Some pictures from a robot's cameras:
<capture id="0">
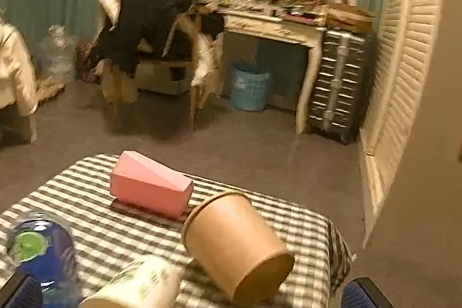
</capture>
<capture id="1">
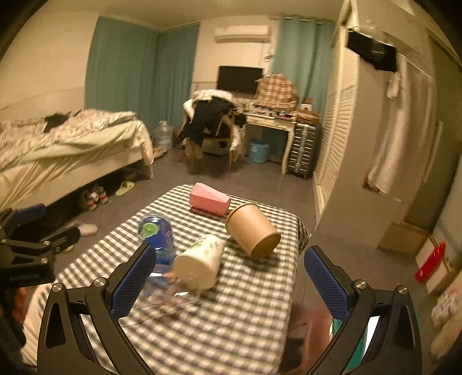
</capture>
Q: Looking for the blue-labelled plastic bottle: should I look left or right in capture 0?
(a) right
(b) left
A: b
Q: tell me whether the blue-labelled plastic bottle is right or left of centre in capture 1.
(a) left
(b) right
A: a
